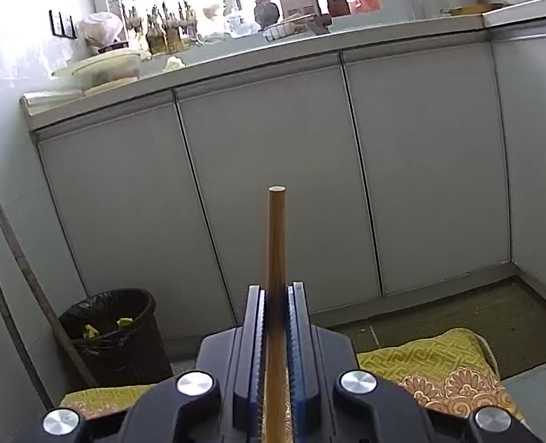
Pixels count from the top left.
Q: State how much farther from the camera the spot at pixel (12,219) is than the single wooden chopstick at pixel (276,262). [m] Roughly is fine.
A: ~0.73 m
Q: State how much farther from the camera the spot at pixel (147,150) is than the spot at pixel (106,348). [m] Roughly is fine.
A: ~0.19 m
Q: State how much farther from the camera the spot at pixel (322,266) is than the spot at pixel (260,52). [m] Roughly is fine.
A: ~0.18 m
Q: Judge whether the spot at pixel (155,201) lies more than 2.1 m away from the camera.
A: Nope
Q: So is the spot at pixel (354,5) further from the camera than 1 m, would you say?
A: Yep
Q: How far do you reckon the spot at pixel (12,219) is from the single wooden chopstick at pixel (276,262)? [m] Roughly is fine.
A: ~0.94 m
